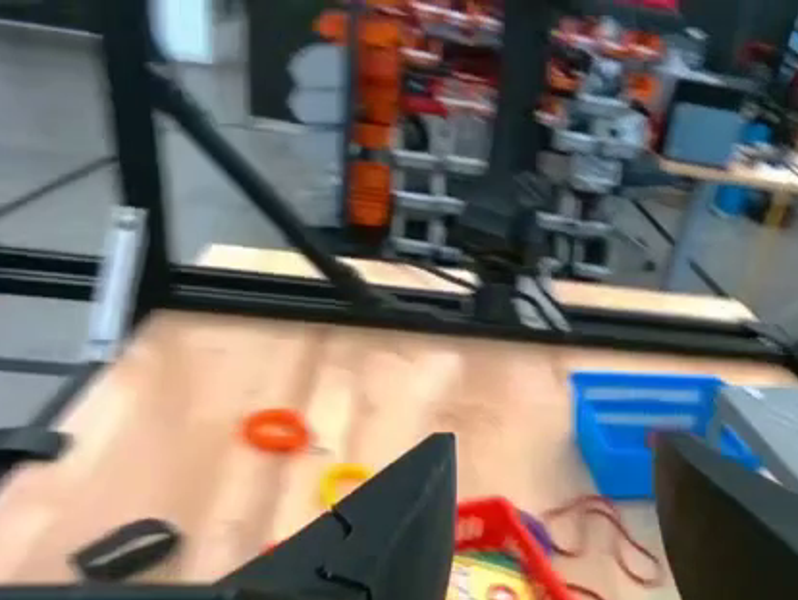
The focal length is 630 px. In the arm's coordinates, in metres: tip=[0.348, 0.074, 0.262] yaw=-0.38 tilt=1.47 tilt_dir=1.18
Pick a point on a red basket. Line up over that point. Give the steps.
Red basket: pixel (492, 529)
Where the gripper would land: below the picture
Gap right in the picture ≈ 0.011 m
Gap up in the picture ≈ 0.213 m
Picture right, in the arm's axes = (cos(yaw), sin(yaw)) = (cos(-0.38), sin(-0.38)) = (0.929, -0.371)
Picture up, in the arm's axes = (-sin(yaw), cos(yaw)) = (0.371, 0.929)
Move = gap right × picture right + gap up × picture up = 0.011 × (0.929, -0.371) + 0.213 × (0.371, 0.929) = (0.089, 0.194) m
Goal = tip + move = (0.348, 0.074) + (0.089, 0.194) = (0.437, 0.268) m
Length of the move = √(0.089² + 0.194²) = 0.213 m
Lined up to begin with (within 0.02 m)? 0.213 ≥ 0.02, so no
